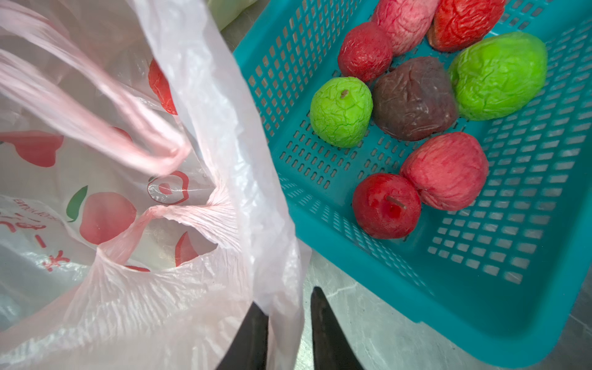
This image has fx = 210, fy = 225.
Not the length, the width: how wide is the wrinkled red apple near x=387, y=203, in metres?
0.063 m
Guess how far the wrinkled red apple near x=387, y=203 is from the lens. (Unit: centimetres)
19.6 cm
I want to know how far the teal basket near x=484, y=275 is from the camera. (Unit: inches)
6.2 in
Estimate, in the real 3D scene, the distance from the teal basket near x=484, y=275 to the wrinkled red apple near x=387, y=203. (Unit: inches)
3.2 in
